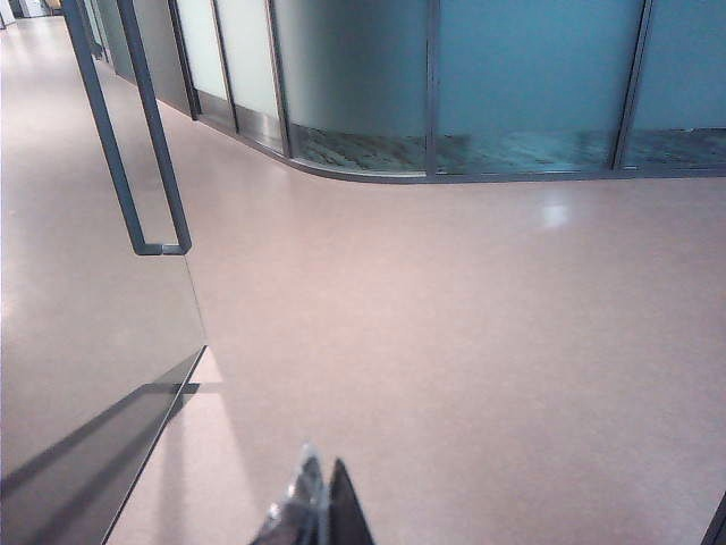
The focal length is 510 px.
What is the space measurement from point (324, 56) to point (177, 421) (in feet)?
5.681

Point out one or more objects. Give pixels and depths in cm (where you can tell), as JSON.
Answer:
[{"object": "door handle", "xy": [160, 151]}, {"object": "pinkish floor", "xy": [454, 342], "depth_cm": 153.8}, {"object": "frosted-glass partition", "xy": [363, 80]}]

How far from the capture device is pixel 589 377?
137.7 centimetres

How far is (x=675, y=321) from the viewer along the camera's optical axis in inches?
61.11

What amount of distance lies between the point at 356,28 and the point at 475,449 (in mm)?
1818

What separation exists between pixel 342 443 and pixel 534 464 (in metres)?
0.438

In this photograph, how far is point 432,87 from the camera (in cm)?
234.0

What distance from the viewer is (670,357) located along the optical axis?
142.1 centimetres

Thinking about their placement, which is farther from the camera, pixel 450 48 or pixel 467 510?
pixel 450 48

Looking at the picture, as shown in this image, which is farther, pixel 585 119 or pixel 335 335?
pixel 585 119

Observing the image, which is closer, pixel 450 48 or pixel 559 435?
pixel 559 435

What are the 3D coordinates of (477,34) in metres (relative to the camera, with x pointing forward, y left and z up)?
(2.210, -0.445, 1.021)

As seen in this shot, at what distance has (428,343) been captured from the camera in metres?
1.538

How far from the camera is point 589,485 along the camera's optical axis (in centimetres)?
108.9

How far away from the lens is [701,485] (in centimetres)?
106.2

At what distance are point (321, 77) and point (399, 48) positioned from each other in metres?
0.394

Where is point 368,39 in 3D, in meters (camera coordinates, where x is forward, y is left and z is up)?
(2.250, 0.020, 1.021)

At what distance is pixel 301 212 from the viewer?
7.798 feet
